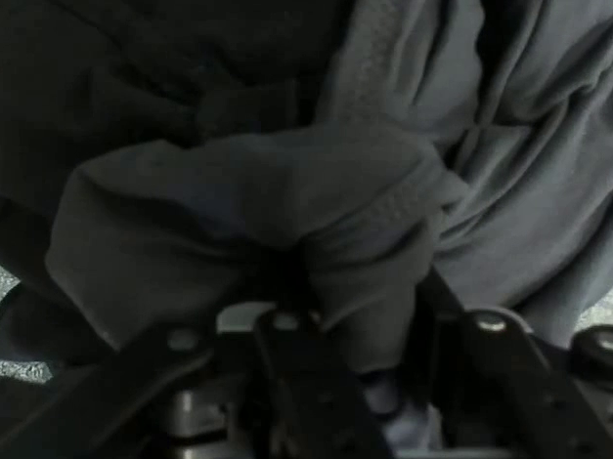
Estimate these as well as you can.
(1) Depth estimate for the spot at pixel (x=271, y=212), please. No need to be exact.
Solution: I'd say 0.13 meters.
(2) What depth would a depth sensor at the camera report for the spot at pixel (x=609, y=445)? No need to be exact.
Solution: I'd say 0.10 meters.
(3) So how far away from us is the spot at pixel (x=396, y=150) in this picture? No need to be exact.
Solution: Depth: 0.13 meters.
(4) How far into the scene is the spot at pixel (x=538, y=106), counting from the camera? No need to be exact.
Solution: Somewhere near 0.17 meters.
